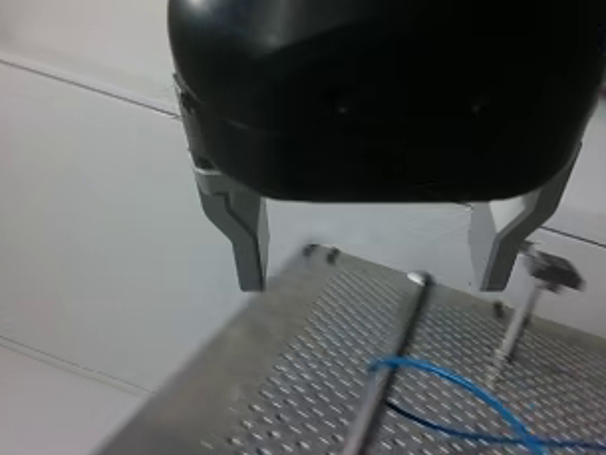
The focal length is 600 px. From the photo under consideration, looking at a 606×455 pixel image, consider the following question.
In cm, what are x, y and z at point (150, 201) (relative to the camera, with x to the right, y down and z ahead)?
(-33.1, -5.6, 132.6)

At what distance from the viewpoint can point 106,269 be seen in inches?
55.00

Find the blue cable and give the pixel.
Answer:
(440,368)

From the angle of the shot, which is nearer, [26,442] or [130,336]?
[26,442]

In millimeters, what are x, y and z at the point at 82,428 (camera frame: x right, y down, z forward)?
(-478, 436, 1321)

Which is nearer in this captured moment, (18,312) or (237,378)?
(237,378)

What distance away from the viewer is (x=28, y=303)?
57.94 inches

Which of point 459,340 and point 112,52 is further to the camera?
point 112,52

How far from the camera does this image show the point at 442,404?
1.557 feet

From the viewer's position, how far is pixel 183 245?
52.48 inches

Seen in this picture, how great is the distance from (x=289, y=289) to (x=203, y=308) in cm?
78.6

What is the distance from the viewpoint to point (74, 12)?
1.56m

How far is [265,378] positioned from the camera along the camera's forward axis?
444 mm

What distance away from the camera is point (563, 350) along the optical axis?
25.41 inches

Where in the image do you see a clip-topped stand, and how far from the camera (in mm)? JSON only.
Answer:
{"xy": [521, 322], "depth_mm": 579}

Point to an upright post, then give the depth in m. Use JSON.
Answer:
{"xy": [386, 378], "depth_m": 0.276}

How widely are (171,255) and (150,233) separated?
6.7 cm

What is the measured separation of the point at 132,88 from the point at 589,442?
3.781ft

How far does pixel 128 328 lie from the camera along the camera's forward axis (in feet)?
4.68

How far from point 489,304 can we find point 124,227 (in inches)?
35.11
